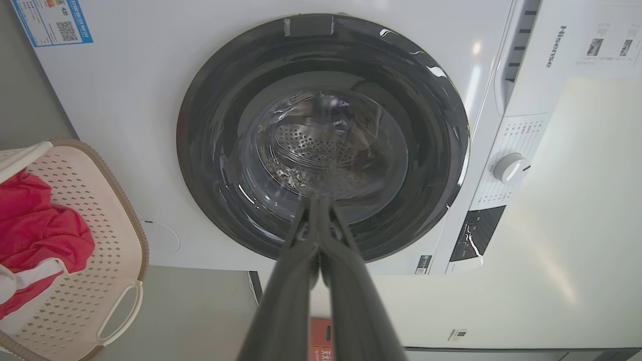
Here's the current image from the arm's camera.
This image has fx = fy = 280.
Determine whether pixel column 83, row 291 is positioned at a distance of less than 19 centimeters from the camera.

no

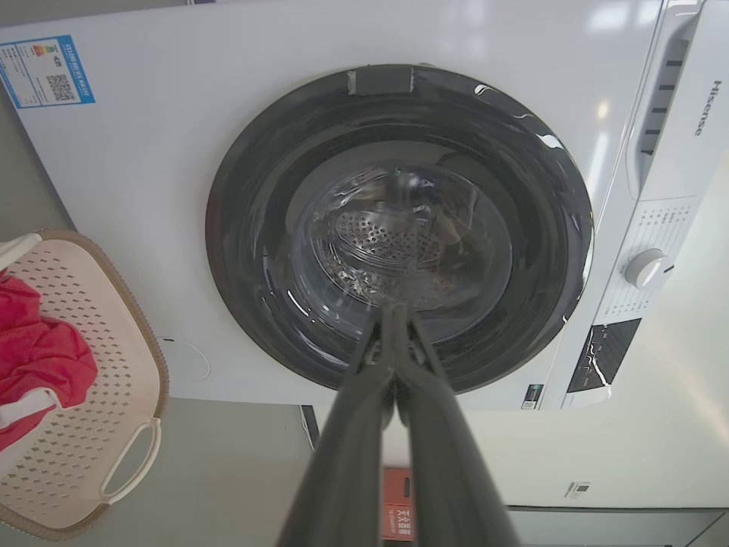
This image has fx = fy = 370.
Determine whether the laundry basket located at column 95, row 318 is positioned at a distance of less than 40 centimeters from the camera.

no

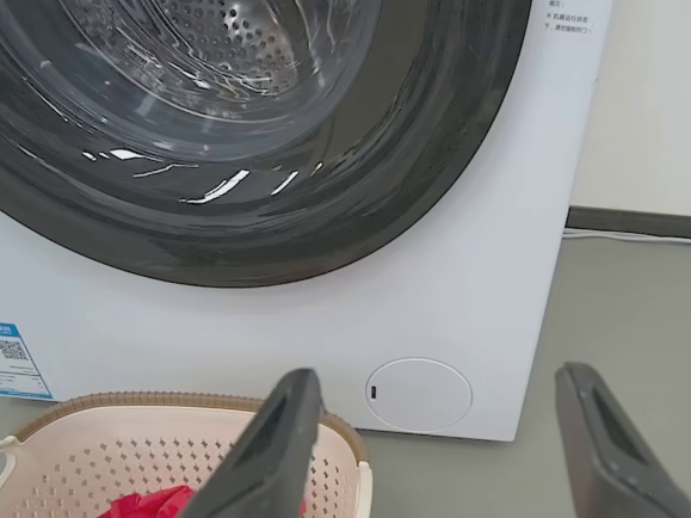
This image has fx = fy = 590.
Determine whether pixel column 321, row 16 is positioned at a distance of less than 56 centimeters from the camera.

yes

